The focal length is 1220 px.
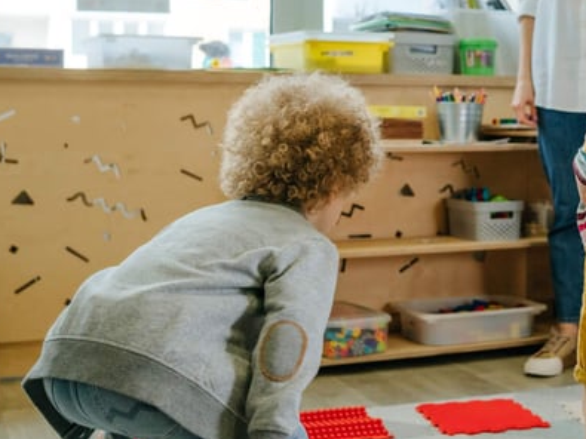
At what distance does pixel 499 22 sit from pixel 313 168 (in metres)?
2.57

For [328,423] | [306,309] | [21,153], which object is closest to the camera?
[306,309]

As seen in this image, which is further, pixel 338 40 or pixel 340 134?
pixel 338 40

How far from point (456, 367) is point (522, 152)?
831 millimetres

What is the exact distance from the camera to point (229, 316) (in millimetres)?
1388

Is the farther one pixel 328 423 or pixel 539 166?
pixel 539 166

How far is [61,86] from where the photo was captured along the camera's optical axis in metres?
3.33

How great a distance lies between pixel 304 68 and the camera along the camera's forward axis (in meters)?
3.50

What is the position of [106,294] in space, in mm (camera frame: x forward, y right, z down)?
(1403, -204, 83)

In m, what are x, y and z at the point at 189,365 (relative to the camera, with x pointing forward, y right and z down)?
(1.35, -0.11, 0.16)

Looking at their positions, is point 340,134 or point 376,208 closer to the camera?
point 340,134

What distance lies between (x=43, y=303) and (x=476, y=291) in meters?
1.30

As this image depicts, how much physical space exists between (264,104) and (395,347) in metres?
2.01

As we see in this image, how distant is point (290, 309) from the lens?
4.43ft

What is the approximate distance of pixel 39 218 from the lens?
333 cm

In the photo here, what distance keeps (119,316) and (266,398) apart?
0.18 m

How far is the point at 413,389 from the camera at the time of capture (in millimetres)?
3108

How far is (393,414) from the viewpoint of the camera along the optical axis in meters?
2.81

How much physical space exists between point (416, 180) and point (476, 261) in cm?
33

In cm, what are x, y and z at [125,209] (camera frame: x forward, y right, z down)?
(341, -45, -3)

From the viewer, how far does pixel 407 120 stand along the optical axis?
350 centimetres

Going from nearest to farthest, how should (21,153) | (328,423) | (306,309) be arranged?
(306,309) → (328,423) → (21,153)

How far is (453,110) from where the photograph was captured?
3515 millimetres
